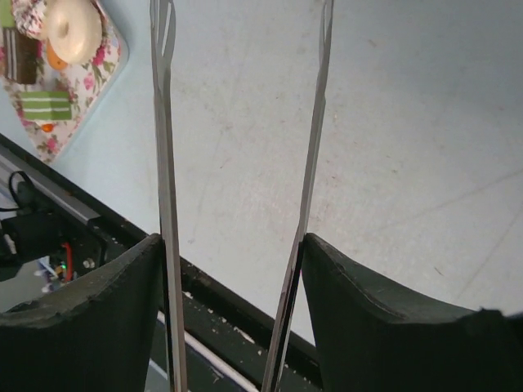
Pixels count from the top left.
1. How far away along the pointing direction is the white doughnut at (75, 28) from the gripper fingertips, in meters? No need to be exact.
0.28m
